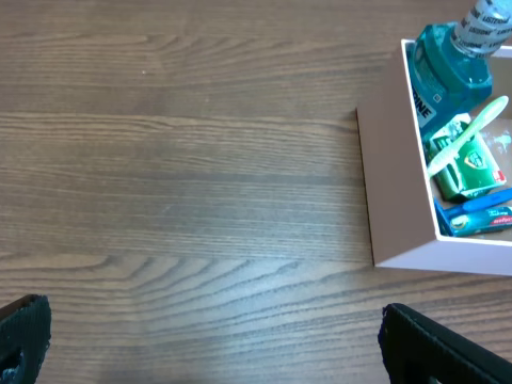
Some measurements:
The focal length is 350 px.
(1) How far forward, along the gripper's axis, is the bottle at pixel 454,46 from the tips of the jaws (centimetres)? No need to be exact. Write numbers in words.
Solution: Twenty centimetres
(2) how far till the fingertips are even with the green toothbrush
(in centimetres) No need to be exact. Write numbers in words.
Solution: Twenty-eight centimetres
(3) Vertically, in the tool's frame, how far is it from the tool tip's line to the bottle at pixel 454,46 (centimetres)? No need to be exact. Write numbers in words.
Solution: Six centimetres up
(4) Exercise: find the lateral displacement from the fingertips to the bottle at pixel 454,46. (in centimetres) No need to be exact. Write numbers in words.
Solution: Eighteen centimetres right
